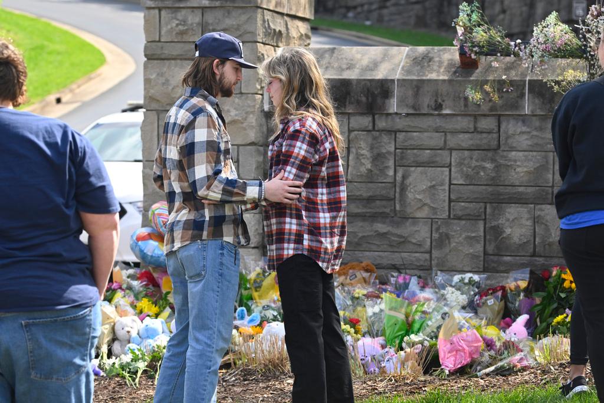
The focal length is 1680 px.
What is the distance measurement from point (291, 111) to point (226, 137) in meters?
0.29

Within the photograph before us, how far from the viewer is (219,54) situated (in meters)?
6.92

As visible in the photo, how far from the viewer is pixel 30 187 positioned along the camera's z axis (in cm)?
498

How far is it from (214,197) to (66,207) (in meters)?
1.60

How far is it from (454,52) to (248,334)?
11.9 feet

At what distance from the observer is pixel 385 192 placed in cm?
1210

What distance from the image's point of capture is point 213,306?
663 cm

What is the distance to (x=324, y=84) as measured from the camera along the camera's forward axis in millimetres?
7535

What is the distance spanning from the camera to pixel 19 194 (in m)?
4.97

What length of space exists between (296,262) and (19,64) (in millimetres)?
1997

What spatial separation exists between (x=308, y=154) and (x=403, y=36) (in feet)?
158

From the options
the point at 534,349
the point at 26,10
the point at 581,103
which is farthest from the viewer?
the point at 26,10

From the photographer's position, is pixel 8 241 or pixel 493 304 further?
pixel 493 304

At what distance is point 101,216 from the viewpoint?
5.22 m

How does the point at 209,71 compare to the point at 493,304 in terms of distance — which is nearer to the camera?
the point at 209,71

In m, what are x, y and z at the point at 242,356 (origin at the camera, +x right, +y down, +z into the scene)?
(-0.33, 0.86, 9.39)

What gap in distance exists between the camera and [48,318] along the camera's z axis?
195 inches

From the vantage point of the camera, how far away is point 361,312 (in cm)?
1015

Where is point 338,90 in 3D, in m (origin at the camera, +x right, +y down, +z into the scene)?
(0.26, -0.80, 12.16)

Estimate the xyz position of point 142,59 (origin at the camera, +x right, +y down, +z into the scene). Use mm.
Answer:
(-4271, -3805, 45062)

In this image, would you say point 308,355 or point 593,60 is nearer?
point 308,355

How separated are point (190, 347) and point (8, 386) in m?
1.72

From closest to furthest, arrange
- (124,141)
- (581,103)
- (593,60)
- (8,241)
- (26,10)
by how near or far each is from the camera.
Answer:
(8,241) < (581,103) < (593,60) < (124,141) < (26,10)
